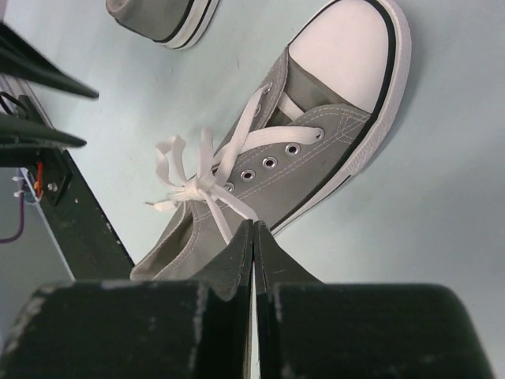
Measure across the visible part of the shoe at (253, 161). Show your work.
Actual size ≈ 22.3 cm
Edges: (158, 241), (409, 33)
Size in the image = √((409 - 158)² + (241 - 33)²) = 326 px
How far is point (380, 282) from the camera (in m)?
0.21
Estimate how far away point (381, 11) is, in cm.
16.7
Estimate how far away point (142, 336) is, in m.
0.03
